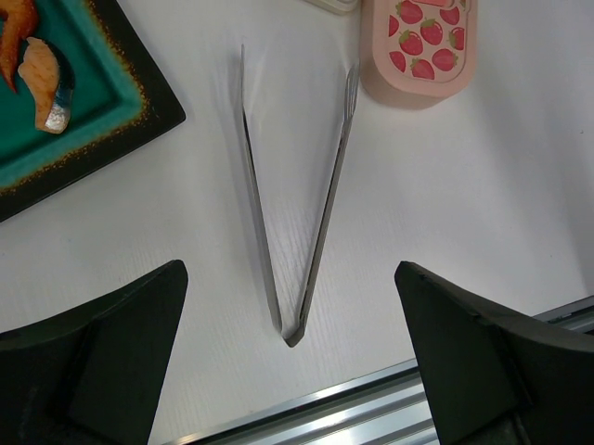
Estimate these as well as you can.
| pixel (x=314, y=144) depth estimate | 35.6 centimeters |
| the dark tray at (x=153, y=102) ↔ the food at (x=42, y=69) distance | 8.9 centimeters |
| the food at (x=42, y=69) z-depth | 29.3 centimeters |
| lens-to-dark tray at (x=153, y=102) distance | 31.0 centimeters |
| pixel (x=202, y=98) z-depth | 33.6 centimeters |
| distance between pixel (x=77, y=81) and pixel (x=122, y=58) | 4.3 centimeters |
